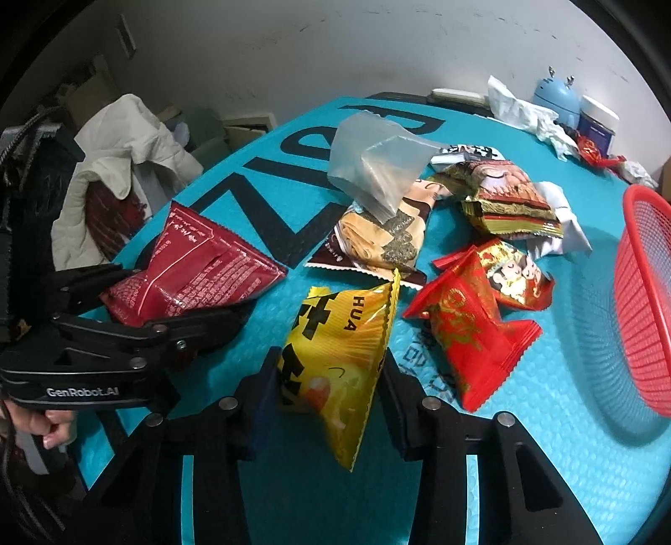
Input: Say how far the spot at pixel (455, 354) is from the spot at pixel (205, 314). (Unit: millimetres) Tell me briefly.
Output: Approximately 124 millimeters.
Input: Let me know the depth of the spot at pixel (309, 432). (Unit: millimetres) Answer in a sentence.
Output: The camera is 112 millimeters from the spot at pixel (309, 432).
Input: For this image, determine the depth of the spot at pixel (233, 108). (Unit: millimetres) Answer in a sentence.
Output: It's about 807 millimeters away.
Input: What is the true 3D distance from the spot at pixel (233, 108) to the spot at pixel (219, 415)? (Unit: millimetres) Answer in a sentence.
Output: It comes to 1115 millimeters.
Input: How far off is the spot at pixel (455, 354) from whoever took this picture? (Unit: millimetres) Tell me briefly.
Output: Estimated at 102 millimeters.
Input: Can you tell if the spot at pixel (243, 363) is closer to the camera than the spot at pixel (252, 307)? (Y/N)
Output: Y
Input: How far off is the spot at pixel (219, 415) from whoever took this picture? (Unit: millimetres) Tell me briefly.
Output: Maybe 68 millimeters.
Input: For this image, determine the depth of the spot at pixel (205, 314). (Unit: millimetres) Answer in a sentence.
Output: Its depth is about 124 millimeters.
